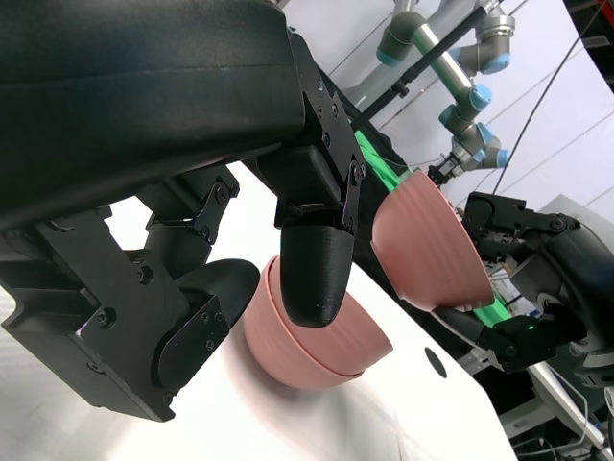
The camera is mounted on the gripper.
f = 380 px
the point at (274,230) z-depth (mm): 504
estimated 3D distance, the point at (573,105) to the point at (210,392) (mm): 2232
depth reading for the point at (573,105) (mm): 1864
larger camera distance the point at (210,392) or the point at (460,106): point at (460,106)
the point at (583,281) distance from lens (mm): 253
the point at (547,293) camera distance (mm): 278
depth reading for the point at (578,57) (mm): 1808
